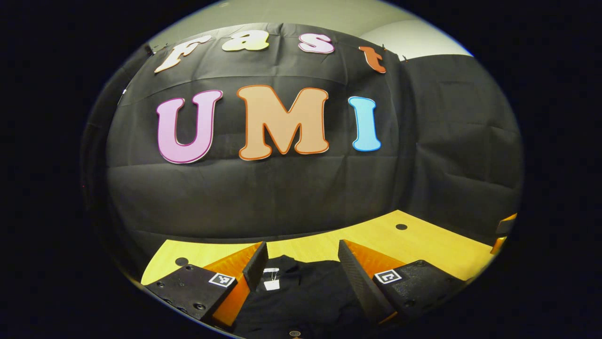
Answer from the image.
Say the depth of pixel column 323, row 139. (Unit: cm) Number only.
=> 53.0
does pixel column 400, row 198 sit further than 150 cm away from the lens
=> No.
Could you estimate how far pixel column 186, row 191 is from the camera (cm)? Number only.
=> 40.7
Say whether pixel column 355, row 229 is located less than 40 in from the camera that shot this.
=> Yes.
